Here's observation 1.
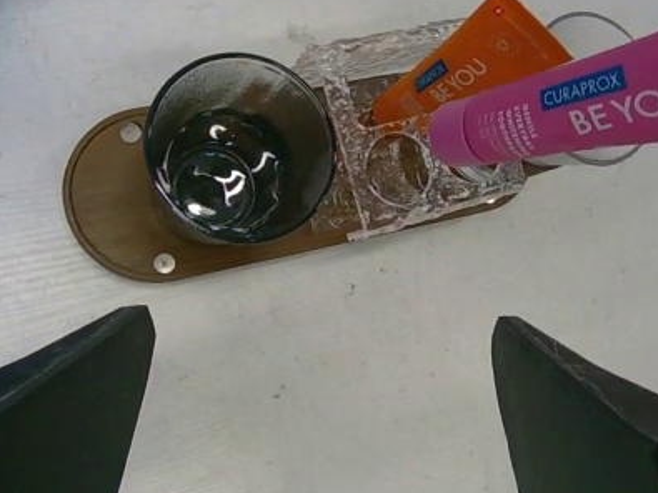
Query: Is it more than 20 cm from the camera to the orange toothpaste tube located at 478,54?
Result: Yes
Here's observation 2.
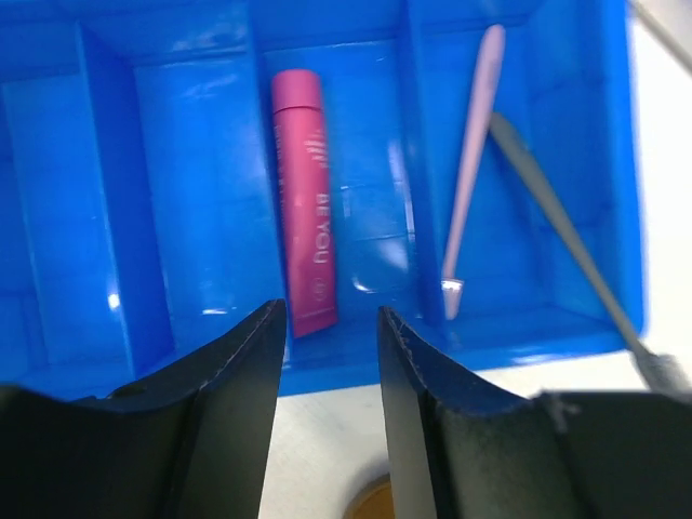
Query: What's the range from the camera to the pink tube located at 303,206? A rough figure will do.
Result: 24 cm
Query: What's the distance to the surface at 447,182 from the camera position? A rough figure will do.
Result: 27 cm
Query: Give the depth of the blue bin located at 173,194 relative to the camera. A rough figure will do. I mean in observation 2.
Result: 27 cm
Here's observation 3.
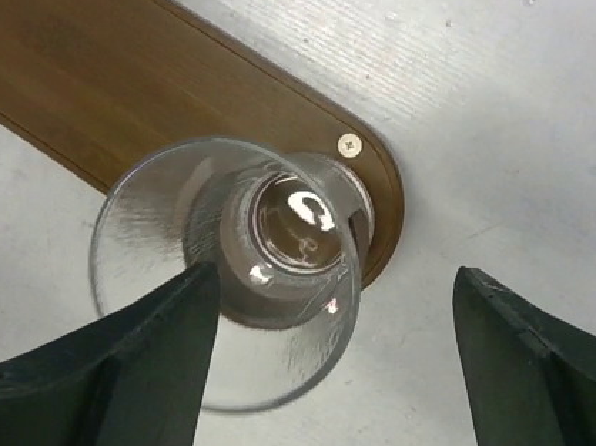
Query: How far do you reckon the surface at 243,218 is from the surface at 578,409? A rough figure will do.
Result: 19 cm
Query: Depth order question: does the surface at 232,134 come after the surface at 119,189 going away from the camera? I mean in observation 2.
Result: Yes
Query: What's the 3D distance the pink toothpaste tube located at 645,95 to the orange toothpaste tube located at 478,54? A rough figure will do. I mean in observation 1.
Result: 12 cm
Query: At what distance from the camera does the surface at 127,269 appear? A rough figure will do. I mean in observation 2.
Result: 23 cm
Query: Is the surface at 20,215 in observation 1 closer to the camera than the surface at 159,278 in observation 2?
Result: No
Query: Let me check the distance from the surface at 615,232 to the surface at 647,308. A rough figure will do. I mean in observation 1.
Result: 7 cm
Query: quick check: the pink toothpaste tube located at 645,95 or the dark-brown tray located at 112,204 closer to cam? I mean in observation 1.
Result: The pink toothpaste tube
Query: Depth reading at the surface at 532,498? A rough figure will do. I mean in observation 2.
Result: 3 cm
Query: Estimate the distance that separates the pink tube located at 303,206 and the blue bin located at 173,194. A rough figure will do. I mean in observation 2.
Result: 9 cm
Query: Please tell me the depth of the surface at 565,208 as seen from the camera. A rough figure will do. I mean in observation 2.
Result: 24 cm
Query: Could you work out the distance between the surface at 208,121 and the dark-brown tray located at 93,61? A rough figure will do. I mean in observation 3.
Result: 7 cm
